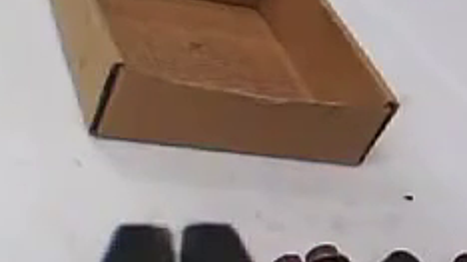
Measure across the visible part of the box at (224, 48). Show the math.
True span ≈ 16.8 cm
Opposite edges: (56, 18), (382, 76)
Span in the image = √((382 - 56)² + (76 - 18)²) = 331 px
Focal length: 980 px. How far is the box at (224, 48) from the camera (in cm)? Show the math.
Distance from the camera = focal length · true span / span in the image = 980 · 16.8 / 331 = 49.7 cm
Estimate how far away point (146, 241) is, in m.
0.11
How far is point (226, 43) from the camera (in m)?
0.55
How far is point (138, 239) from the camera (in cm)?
11.1
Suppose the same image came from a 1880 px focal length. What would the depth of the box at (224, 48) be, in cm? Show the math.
Distance from the camera = focal length · true span / span in the image = 1880 · 16.8 / 331 = 95.4 cm
